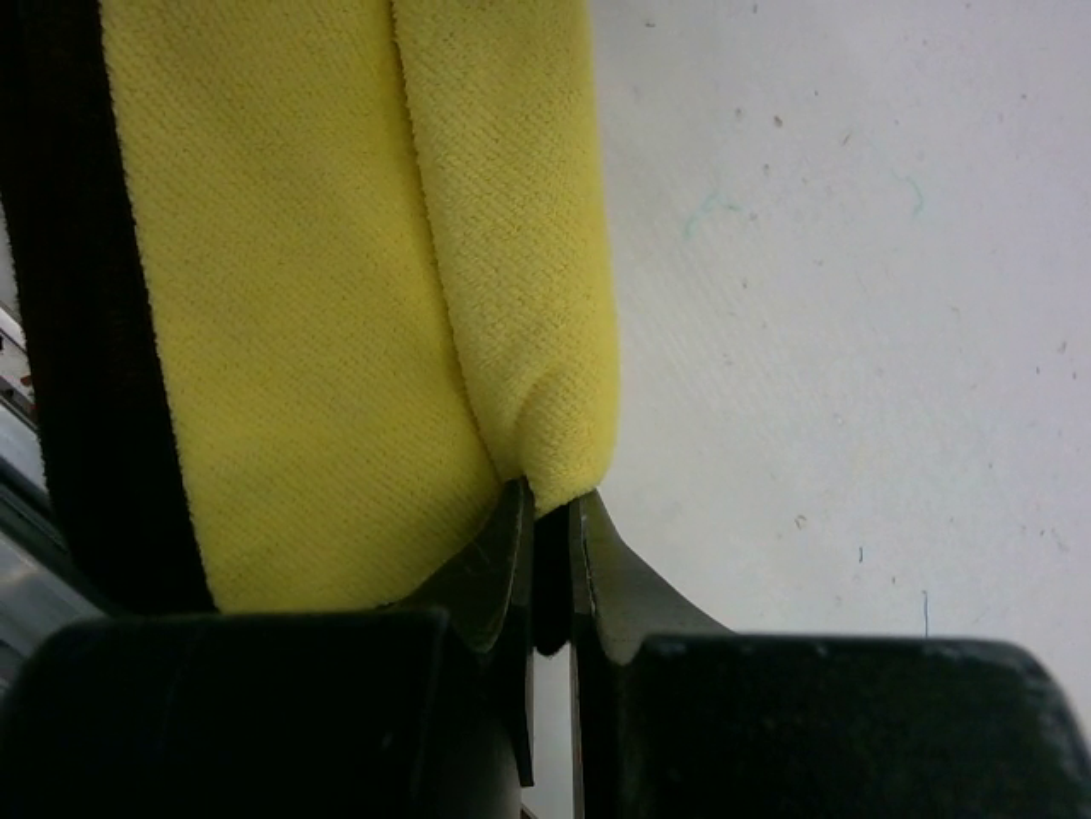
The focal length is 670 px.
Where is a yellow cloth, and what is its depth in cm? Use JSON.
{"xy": [365, 188], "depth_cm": 13.3}
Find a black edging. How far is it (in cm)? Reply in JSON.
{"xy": [104, 413], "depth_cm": 12.1}
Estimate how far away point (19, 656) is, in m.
0.121
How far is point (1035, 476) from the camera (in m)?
0.268
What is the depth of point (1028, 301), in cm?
26.4
